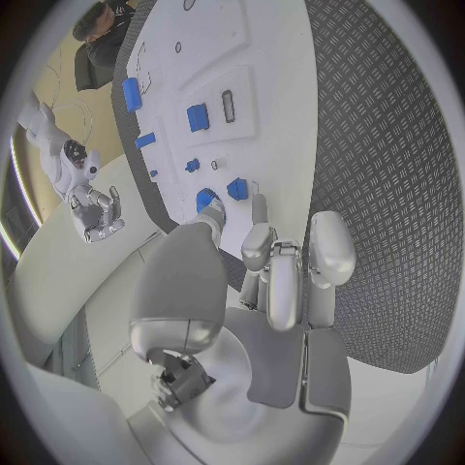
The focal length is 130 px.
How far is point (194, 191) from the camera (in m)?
0.224
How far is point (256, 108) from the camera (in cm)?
9.3
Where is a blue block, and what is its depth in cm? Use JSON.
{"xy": [198, 115], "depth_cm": 11.1}
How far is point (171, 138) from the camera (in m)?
0.183
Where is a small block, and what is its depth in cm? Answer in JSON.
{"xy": [142, 140], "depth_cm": 17.5}
